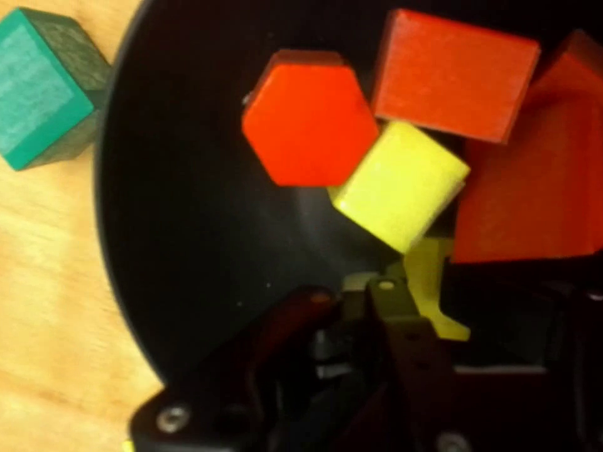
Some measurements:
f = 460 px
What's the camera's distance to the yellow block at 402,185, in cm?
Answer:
13.5 centimetres
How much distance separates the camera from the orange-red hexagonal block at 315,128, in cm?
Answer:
12.9 centimetres
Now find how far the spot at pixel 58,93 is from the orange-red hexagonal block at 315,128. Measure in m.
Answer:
0.088 metres
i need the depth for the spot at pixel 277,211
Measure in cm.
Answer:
17.1 centimetres
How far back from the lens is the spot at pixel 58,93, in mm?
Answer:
157 millimetres
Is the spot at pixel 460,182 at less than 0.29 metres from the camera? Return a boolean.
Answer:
true
